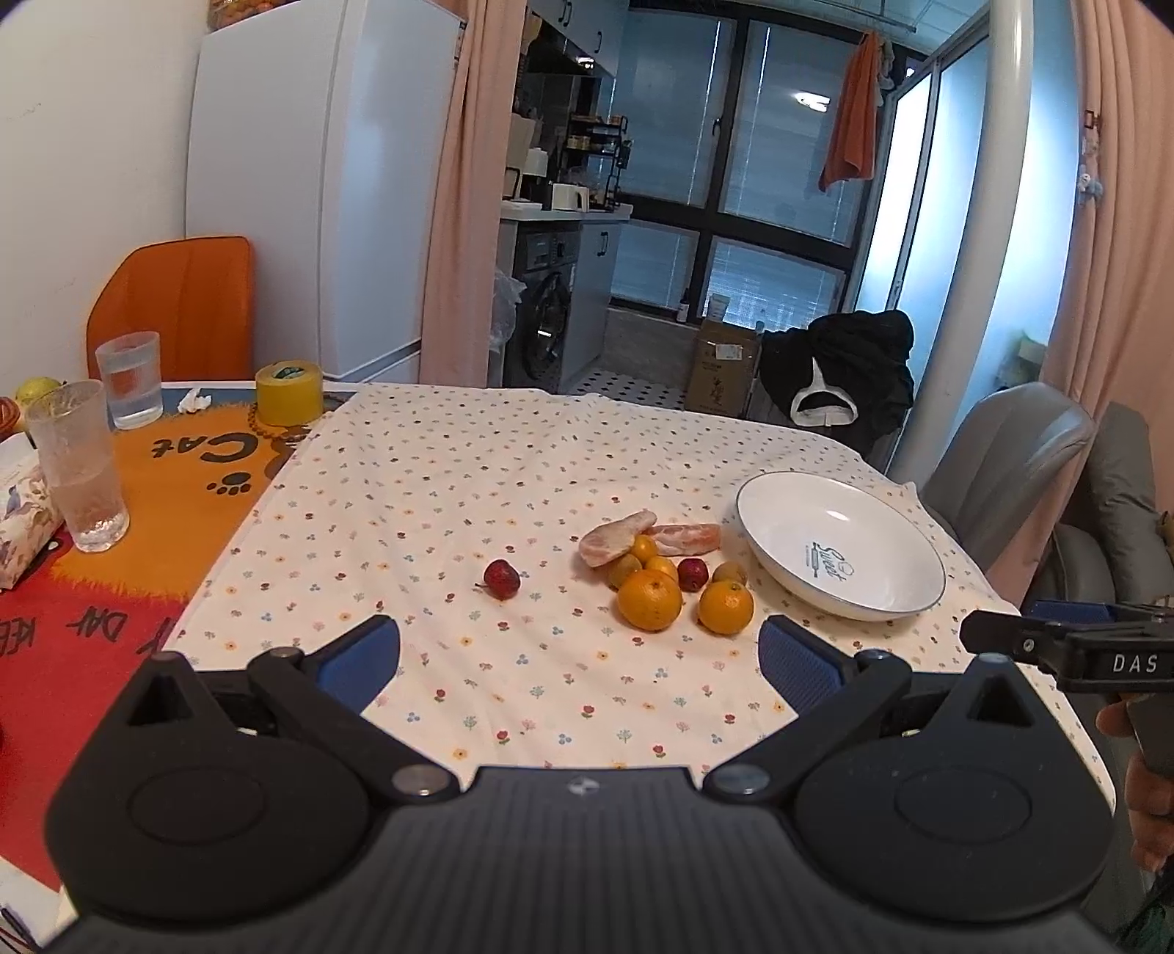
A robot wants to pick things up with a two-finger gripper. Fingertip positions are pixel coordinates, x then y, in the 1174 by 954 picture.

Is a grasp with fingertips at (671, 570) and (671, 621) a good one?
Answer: No

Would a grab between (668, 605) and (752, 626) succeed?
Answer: No

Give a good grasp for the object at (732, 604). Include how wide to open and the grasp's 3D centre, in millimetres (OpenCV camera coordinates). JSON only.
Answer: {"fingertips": [[689, 600], [752, 637]], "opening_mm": 54, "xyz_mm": [98, 89, 368]}

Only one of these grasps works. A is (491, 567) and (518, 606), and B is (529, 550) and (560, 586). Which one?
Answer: A

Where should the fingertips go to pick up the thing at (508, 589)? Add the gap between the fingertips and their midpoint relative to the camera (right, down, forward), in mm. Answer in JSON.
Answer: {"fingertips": [[468, 583], [534, 589]], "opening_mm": 46, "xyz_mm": [-55, 66, 371]}

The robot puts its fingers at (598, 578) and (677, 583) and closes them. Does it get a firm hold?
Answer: No

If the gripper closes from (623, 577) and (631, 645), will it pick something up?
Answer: No

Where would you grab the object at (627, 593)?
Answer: [[606, 600], [688, 618]]

